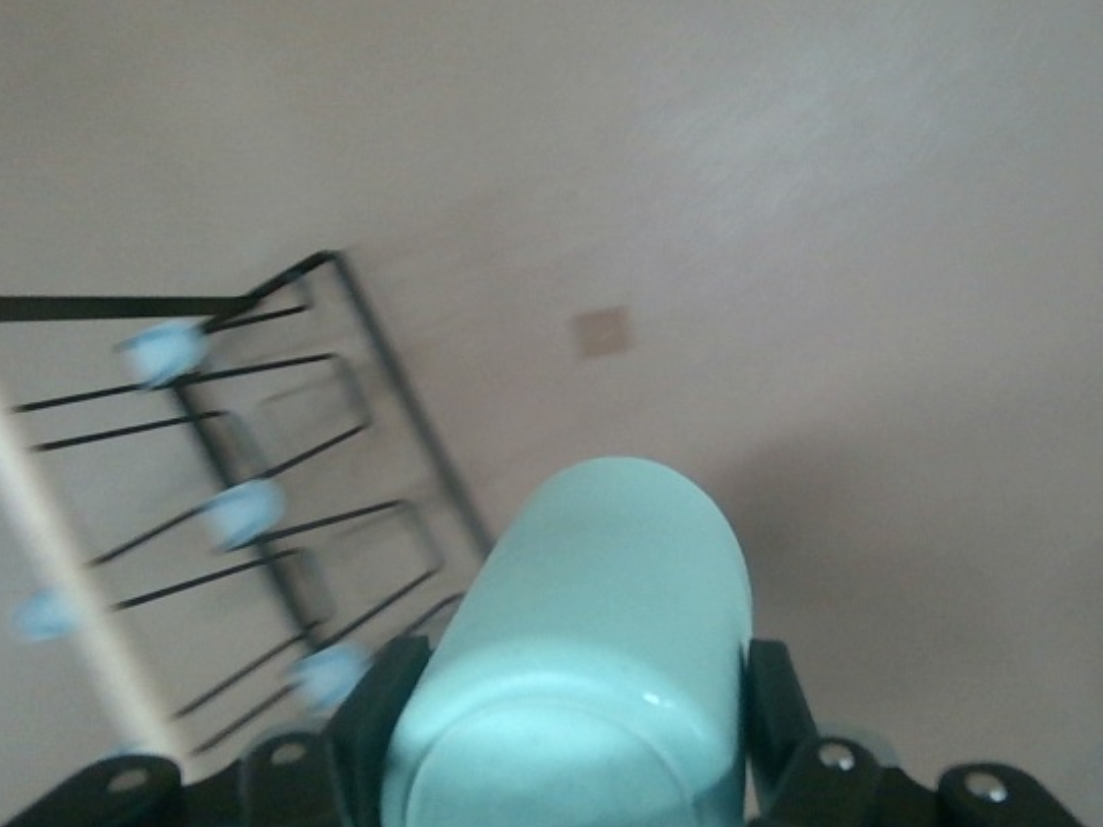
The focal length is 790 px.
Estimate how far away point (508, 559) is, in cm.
15.7
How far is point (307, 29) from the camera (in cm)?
41.8
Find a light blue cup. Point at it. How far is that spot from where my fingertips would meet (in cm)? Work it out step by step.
Where the fingertips would meet: pixel (593, 675), depth ≈ 16.4 cm
Light blue cup: pixel (565, 742), depth ≈ 11.5 cm
Forward = object depth − fingertip depth = 11.5 − 16.4 = -4.9 cm
Right of the fingertips ≈ -0.1 cm
Down from the fingertips ≈ -0.8 cm
Straight-line distance = √(forward² + right² + down²) = √((-4.9)² + (-0.1)² + (-0.8)²) = 5.0 cm
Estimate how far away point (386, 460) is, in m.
0.440
